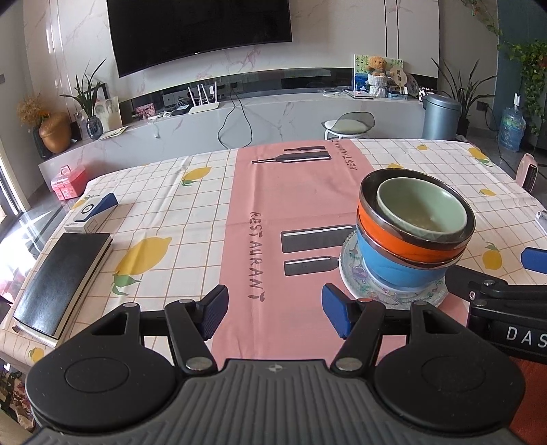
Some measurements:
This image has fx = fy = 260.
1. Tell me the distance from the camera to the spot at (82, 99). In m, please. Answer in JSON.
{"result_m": 1.29}
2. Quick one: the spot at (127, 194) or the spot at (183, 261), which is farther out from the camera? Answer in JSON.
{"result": "spot at (127, 194)"}
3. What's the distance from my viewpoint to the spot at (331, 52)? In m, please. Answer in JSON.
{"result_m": 1.39}
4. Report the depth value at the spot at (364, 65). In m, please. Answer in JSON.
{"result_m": 1.42}
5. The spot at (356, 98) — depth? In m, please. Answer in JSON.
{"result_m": 1.42}
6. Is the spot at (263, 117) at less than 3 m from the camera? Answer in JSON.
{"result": true}
